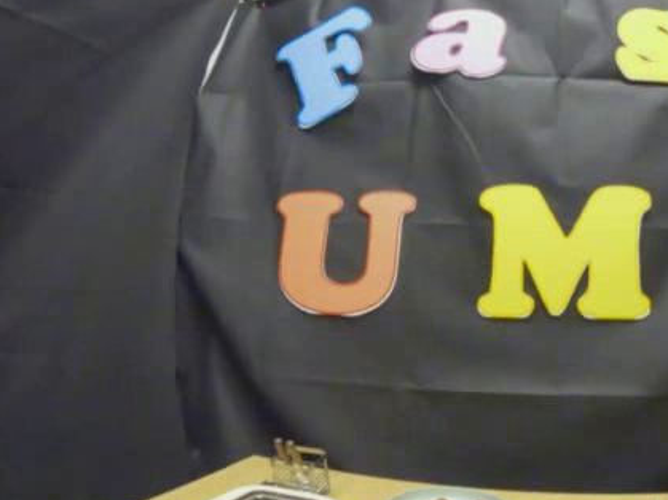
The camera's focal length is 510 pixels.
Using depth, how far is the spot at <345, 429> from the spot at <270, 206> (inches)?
23.4

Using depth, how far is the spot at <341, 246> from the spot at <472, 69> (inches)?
21.6

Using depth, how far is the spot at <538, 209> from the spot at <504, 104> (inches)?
11.5

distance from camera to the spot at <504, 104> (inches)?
41.7

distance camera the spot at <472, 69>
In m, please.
1.101

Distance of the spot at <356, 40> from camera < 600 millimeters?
No.

